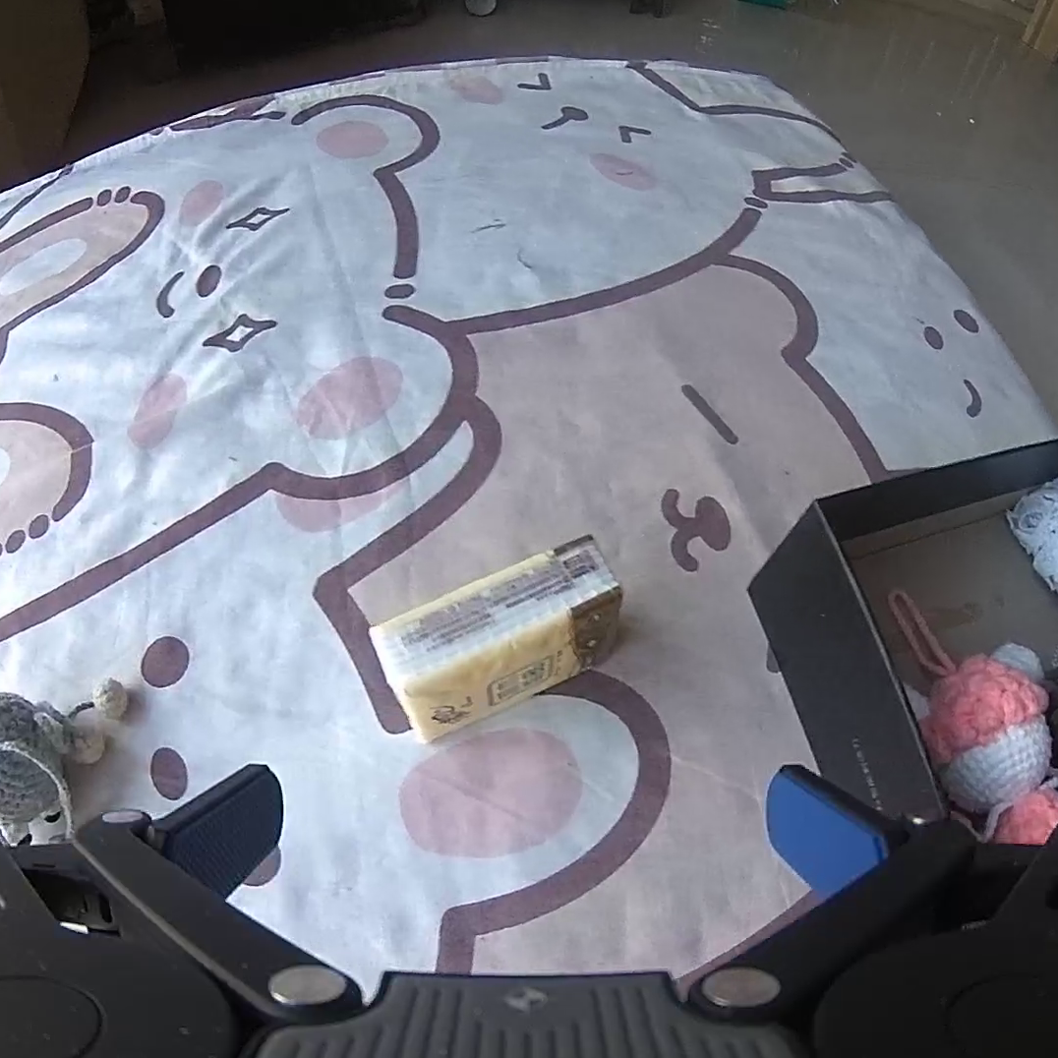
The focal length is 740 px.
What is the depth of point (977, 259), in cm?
66.6
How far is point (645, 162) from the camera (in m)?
0.400
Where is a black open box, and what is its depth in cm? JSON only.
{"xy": [807, 632], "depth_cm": 24.0}
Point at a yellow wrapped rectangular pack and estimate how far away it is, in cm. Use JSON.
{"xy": [502, 647], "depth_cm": 21.3}
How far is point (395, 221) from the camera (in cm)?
36.4
